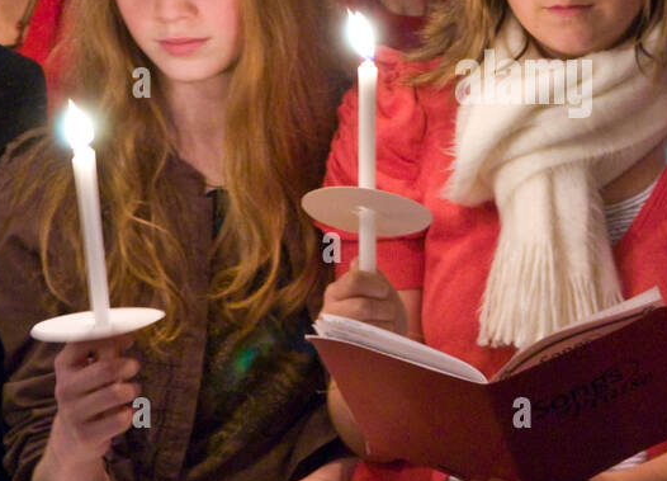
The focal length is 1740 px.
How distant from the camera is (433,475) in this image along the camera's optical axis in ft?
7.56

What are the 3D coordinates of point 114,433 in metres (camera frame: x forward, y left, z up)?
(2.24, 0.27, -0.24)

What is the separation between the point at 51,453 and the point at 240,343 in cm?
29

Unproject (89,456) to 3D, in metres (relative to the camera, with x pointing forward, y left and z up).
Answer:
(2.27, 0.31, -0.27)

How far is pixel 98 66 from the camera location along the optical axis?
2583 millimetres

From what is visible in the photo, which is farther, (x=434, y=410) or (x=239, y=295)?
(x=239, y=295)

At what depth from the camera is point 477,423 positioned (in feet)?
6.31

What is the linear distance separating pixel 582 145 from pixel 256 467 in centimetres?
64

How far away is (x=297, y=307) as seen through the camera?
2437 millimetres

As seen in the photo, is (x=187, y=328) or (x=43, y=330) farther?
(x=187, y=328)

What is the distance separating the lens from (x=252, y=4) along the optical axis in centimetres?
249

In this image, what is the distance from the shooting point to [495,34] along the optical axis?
242 centimetres

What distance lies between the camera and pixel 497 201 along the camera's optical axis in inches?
91.2

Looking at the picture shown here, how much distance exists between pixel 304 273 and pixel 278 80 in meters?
0.28

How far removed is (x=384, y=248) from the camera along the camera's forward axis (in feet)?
7.78

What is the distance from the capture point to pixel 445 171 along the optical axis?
2.36 meters

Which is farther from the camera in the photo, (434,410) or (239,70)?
(239,70)

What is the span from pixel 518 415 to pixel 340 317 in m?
0.22

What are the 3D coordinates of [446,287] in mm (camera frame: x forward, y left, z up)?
(2350, -153, -63)

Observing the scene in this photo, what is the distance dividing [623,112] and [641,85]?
0.04 metres

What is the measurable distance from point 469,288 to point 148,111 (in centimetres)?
56
